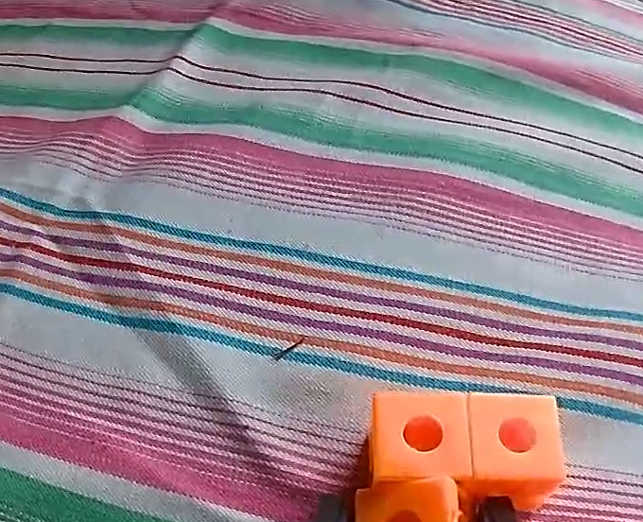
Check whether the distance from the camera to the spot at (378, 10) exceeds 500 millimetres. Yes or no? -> no
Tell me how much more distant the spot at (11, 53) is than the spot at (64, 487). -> roughly 109 millimetres
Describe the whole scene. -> A slightly wrinkled cloth with pink, green, blue, purple and white stripes fills most of the view. Some orange plastic cubes with round holes sit near the bottom right, between or just beyond two dark tips at the edge. A small dark sliver lies on the cloth, and a soft shadow falls across the left side.
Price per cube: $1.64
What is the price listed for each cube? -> $1.64
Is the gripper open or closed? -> The gripper looks partly open, with its two dark tips apart at the bottom edge of the photo.
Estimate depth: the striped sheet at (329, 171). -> roughly 180 millimetres
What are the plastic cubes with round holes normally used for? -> Snapping together to build or count
